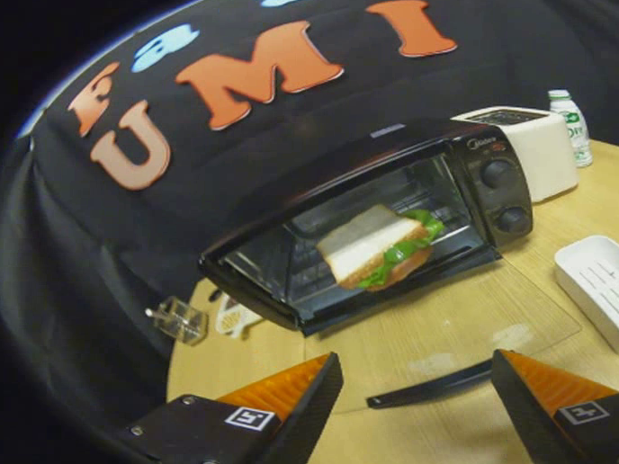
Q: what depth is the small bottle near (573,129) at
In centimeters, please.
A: 32.1 cm.
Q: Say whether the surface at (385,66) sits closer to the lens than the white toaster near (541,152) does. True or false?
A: False.
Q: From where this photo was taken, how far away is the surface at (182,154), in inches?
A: 30.5 in.
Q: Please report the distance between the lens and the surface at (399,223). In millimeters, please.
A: 313 mm.
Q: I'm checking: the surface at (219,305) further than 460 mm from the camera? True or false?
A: True.
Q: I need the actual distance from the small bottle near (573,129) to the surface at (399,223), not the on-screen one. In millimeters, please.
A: 384 mm.
